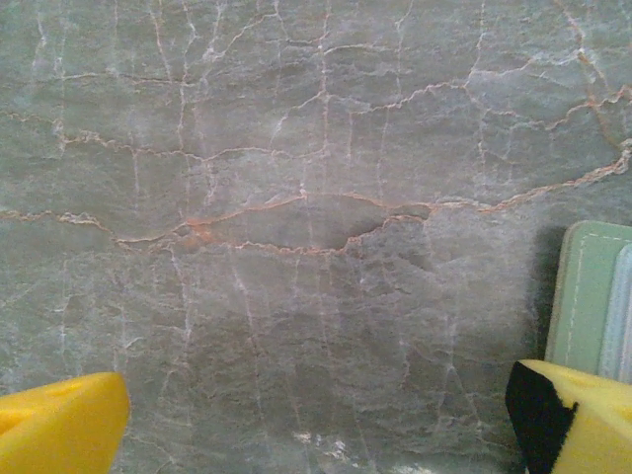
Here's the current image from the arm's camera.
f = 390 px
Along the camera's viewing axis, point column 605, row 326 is 9.4 cm out.
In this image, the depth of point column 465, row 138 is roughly 11.0 cm.
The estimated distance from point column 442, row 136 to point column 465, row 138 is 0.6 cm.
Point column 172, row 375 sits 12.0 cm from the camera.
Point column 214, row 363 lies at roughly 11.8 cm from the camera.
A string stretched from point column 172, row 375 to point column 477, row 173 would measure 10.9 cm.
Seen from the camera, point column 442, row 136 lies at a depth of 11.1 cm.
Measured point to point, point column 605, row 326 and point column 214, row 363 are 10.6 cm apart.
